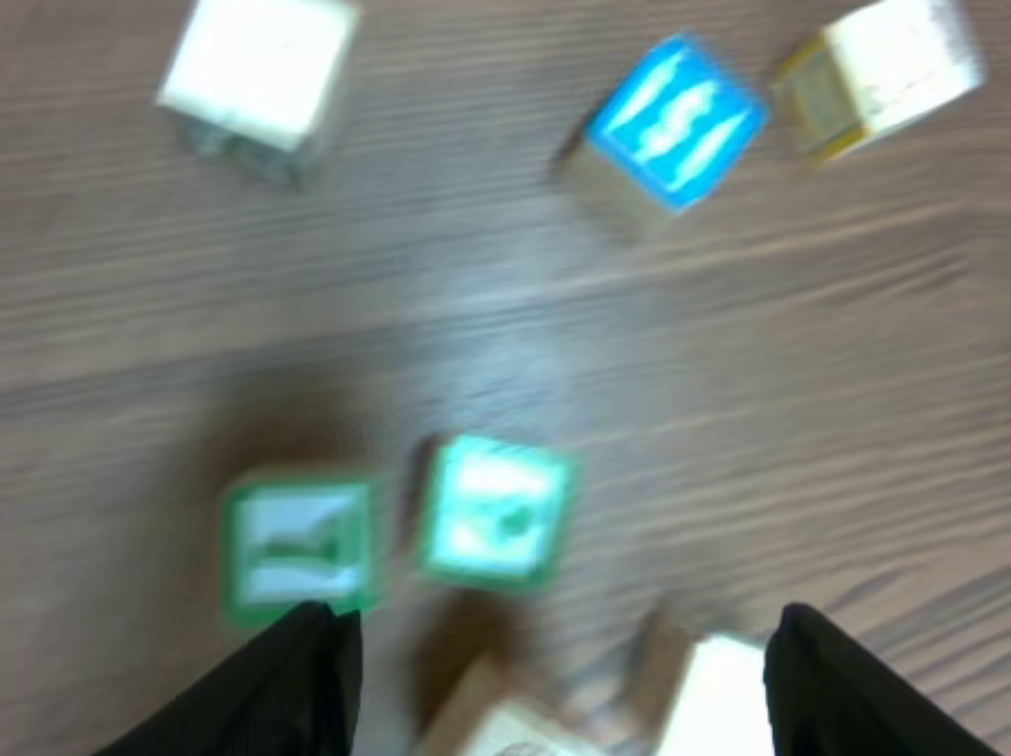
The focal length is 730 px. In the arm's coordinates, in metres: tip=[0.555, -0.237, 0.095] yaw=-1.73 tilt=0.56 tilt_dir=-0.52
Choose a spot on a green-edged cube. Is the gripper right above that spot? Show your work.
Green-edged cube: pixel (503, 484)
Spot straight below the gripper: (468, 560)
Error right in the image ≈ 0.007 m
Error up in the image ≈ 0.016 m
Image right, in the arm's axes = (cos(yaw), sin(yaw)) = (cos(-1.73), sin(-1.73)) = (-0.159, -0.987)
Image up, in the arm's axes = (-sin(yaw), cos(yaw)) = (0.987, -0.159)
Move = error right · image right + error up · image up = 0.007 · (-0.159, -0.987) + 0.016 · (0.987, -0.159) = (0.015, -0.009) m
Goal = tip + move = (0.555, -0.237) + (0.015, -0.009) = (0.570, -0.246) m
Distance to move = √(0.015² + (-0.009)²) = 0.017 m
Lined up (within 0.02 m)? 0.017 < 0.02, so yes
